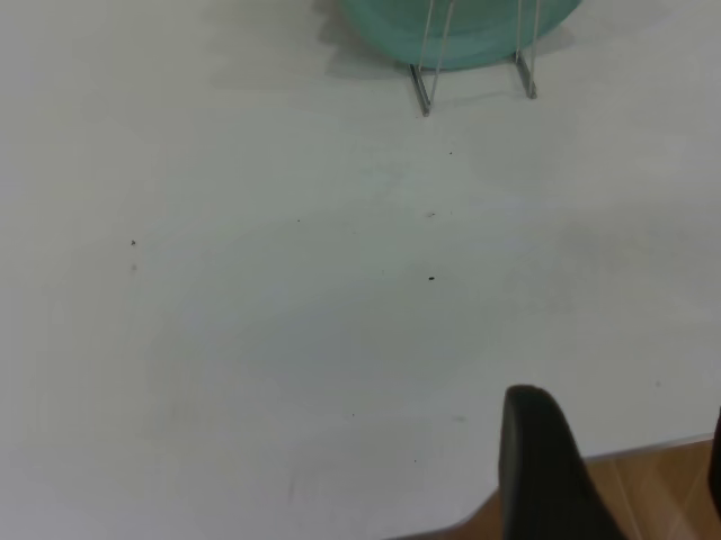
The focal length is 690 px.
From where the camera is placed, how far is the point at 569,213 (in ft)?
1.64

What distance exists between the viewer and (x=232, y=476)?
0.42 metres

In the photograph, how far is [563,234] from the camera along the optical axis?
1.611ft

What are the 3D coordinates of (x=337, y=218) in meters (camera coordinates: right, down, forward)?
(-0.022, -0.043, 0.503)

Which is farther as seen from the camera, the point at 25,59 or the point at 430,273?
the point at 25,59

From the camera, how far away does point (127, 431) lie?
0.44 metres

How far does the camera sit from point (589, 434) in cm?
42.6

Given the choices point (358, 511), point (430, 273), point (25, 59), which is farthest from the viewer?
point (25, 59)

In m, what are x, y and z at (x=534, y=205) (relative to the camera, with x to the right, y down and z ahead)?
(0.121, -0.053, 0.503)

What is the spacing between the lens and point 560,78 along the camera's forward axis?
55.5 cm

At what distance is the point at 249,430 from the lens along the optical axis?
1.423 ft

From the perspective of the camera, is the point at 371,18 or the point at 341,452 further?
the point at 371,18

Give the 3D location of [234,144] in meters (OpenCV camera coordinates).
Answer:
(-0.103, -0.104, 0.535)

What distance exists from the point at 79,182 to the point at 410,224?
0.25 metres

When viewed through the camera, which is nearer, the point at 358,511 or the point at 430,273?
the point at 358,511

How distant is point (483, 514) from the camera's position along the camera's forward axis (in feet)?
1.33

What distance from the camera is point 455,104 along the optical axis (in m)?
0.55

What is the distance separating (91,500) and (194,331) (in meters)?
0.12

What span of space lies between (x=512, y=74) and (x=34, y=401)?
425 mm

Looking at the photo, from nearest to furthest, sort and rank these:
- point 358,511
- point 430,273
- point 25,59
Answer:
point 358,511
point 430,273
point 25,59

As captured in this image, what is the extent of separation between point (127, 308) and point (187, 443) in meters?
0.11

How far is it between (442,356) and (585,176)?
0.590ft

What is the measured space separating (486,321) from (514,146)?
0.15 metres
